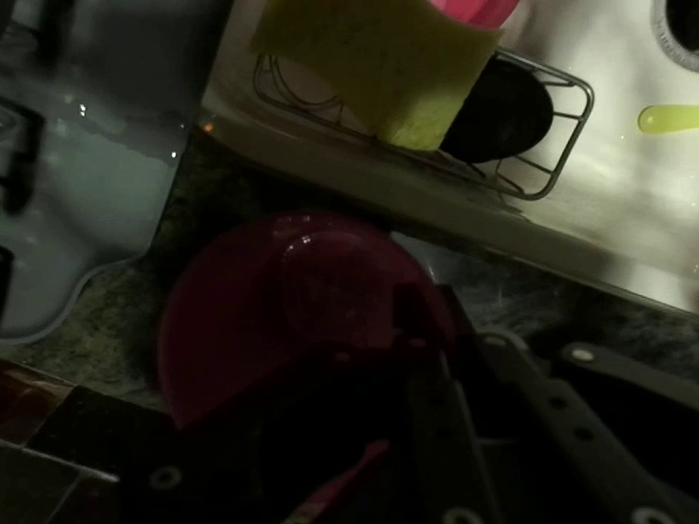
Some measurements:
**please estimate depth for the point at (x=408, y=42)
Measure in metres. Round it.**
0.27 m

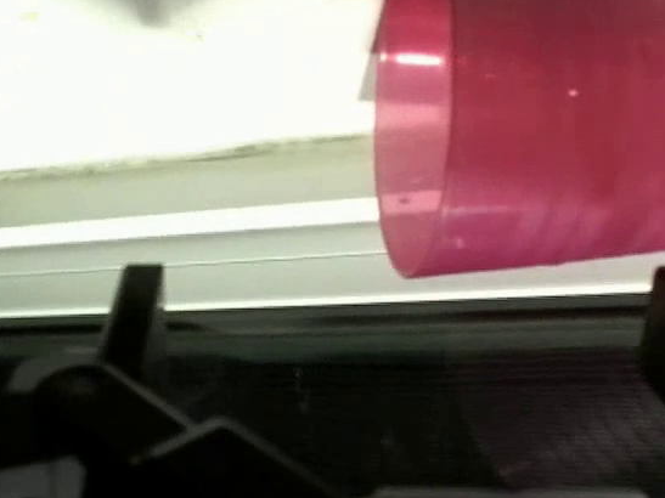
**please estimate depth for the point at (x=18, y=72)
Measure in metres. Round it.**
0.26 m

